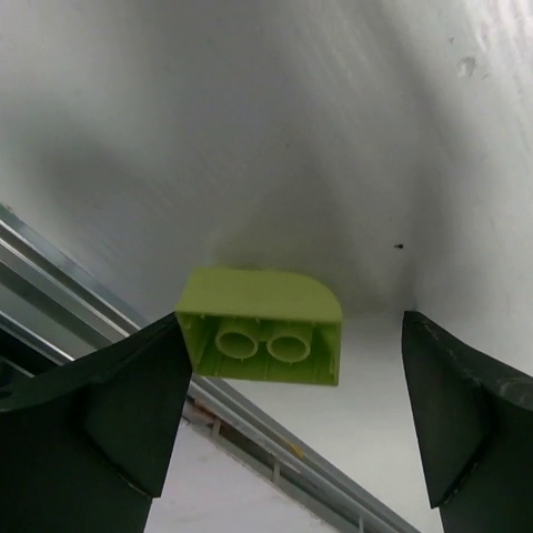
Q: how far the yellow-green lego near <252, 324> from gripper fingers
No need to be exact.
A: 2 centimetres
